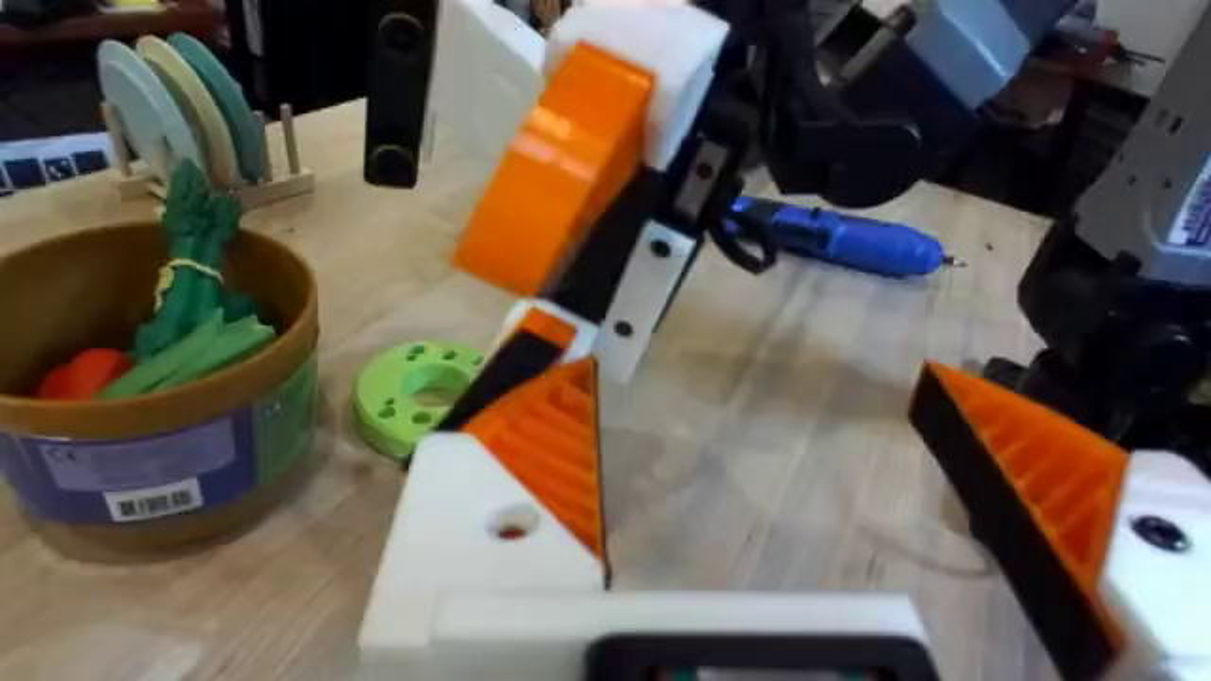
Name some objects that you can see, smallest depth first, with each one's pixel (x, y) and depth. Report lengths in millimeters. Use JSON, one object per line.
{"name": "brown bowl", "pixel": [176, 468], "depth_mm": 270}
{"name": "red toy vegetable", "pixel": [89, 371], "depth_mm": 294}
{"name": "green toy vegetable", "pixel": [197, 222], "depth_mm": 319}
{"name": "green plastic disc", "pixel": [403, 392], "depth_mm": 388}
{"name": "green plastic disc", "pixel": [248, 139], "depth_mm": 527}
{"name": "blue screwdriver", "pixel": [894, 250], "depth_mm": 609}

